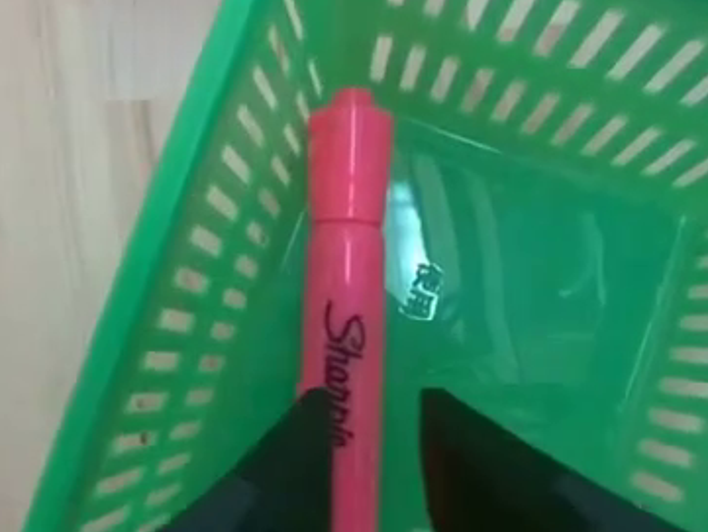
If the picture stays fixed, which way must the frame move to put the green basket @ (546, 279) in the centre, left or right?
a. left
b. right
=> b.
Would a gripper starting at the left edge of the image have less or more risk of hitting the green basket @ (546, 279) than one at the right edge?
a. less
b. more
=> a.
